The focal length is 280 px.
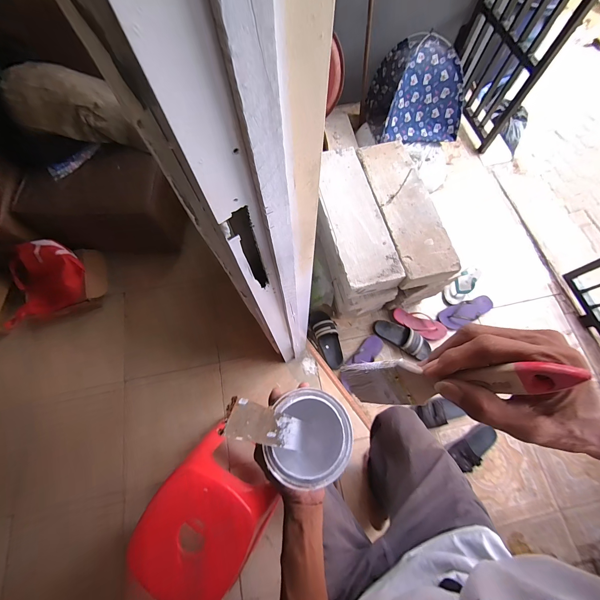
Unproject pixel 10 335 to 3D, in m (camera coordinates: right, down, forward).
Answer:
(-1.250, 0.155, 1.219)

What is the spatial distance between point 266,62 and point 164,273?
1.312 meters

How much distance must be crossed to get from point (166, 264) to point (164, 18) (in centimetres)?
132.2

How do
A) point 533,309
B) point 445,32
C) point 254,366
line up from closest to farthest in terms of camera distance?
point 254,366, point 533,309, point 445,32

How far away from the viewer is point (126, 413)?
1.167 meters

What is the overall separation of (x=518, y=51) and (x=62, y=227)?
227.4 centimetres

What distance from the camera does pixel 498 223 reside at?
1.579 m

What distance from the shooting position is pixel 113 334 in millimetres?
1249

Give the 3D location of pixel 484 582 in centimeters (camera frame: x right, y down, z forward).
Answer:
(18.2, 27.8, 27.6)

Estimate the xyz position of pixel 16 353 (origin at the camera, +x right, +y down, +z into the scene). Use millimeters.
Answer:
(-1229, 233, 1226)

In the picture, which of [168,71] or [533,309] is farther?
[533,309]

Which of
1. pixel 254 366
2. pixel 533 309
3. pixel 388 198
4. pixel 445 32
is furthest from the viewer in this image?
pixel 445 32

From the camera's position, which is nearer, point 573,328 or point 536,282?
point 573,328

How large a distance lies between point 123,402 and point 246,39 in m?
1.385

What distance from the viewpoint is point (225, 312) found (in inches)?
48.19

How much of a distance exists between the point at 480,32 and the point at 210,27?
7.213ft

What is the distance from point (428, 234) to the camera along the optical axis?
993 millimetres

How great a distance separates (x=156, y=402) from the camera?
1.166 metres

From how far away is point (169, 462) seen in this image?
43.48 inches

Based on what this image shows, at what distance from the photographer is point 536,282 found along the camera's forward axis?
1.435 metres

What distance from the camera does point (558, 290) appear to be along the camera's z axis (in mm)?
1340

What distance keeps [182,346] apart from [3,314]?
0.785 meters
